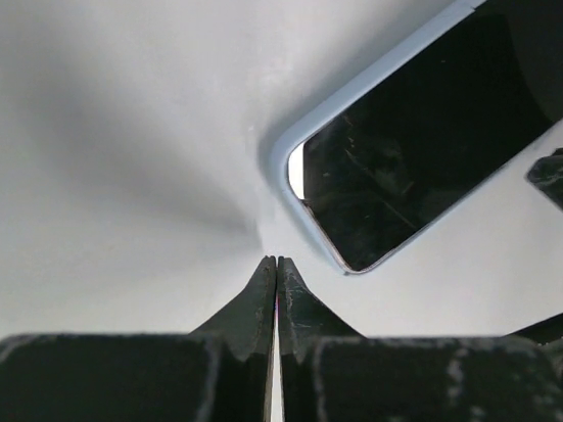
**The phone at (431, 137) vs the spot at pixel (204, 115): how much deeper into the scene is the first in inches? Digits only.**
1

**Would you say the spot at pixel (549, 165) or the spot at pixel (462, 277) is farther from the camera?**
spot at pixel (462, 277)

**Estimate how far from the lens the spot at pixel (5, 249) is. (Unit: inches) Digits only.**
5

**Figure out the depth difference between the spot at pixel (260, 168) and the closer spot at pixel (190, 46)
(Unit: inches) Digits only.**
1

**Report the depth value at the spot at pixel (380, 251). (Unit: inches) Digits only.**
7

